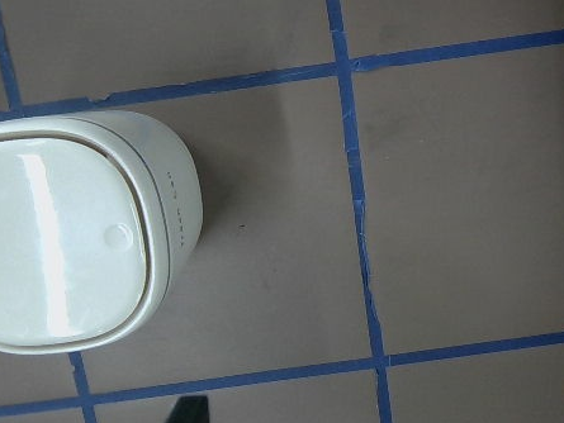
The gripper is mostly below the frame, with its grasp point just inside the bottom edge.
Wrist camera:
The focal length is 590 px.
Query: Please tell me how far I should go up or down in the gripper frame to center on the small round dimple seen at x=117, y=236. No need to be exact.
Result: 2 cm up
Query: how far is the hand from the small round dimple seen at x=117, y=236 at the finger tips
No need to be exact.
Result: approximately 21 cm
